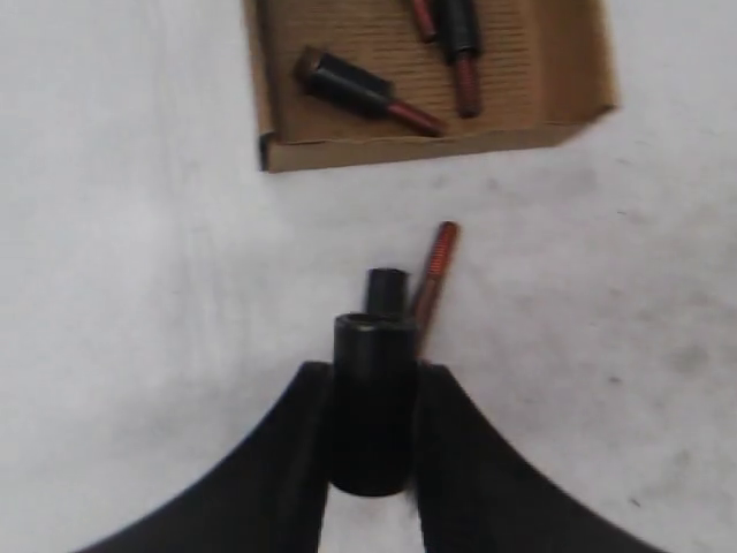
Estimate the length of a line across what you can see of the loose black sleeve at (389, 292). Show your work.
True size: about 1.7 cm
Edge pixels: (366, 289), (405, 294)
Size in the image = sqrt((405 - 366)^2 + (294 - 289)^2) = 39 px
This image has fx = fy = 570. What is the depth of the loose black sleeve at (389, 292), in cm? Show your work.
Depth = focal length * true size / size in the image = 570 * 1.7 / 39 = 24.8 cm
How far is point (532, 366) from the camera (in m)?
0.27
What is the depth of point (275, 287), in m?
0.25
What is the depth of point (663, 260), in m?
0.30
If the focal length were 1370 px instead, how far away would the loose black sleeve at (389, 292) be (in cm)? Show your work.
Depth = focal length * true size / size in the image = 1370 * 1.7 / 39 = 59.7 cm
